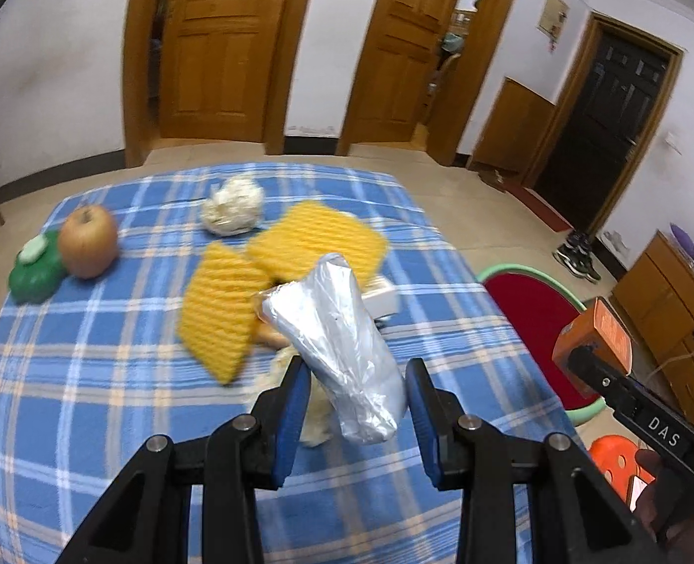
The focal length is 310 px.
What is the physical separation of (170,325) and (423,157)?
2.368 meters

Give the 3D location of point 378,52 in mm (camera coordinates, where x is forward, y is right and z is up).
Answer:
(1609, 188, 1543)

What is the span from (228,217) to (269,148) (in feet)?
5.444

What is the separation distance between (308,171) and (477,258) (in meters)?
1.169

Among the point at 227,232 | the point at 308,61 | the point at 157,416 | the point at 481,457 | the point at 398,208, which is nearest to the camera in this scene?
the point at 481,457

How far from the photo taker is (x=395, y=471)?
17.0cm

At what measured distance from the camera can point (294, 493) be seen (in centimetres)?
14.9

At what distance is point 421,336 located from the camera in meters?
0.256

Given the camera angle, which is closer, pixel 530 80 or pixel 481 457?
pixel 481 457

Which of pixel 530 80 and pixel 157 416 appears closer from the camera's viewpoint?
pixel 157 416

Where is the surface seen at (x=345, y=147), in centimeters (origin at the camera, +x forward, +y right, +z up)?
(185.2, -1.6, 87.8)

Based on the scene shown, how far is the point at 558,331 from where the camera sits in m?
0.400

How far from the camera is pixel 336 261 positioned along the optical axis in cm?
11.7

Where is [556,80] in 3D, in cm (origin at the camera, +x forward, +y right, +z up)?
(174.1, 179.7, 178.0)

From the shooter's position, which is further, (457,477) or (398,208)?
(398,208)

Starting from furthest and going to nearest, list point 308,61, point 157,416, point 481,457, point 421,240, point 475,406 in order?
point 308,61, point 421,240, point 475,406, point 157,416, point 481,457

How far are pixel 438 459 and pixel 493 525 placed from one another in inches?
1.05

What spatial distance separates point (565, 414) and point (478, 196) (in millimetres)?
1984

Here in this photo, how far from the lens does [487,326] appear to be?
280 millimetres

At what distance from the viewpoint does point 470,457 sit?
6.3cm

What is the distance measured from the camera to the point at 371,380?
0.340 ft

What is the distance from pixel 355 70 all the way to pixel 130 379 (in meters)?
1.848

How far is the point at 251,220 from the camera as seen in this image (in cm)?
29.1
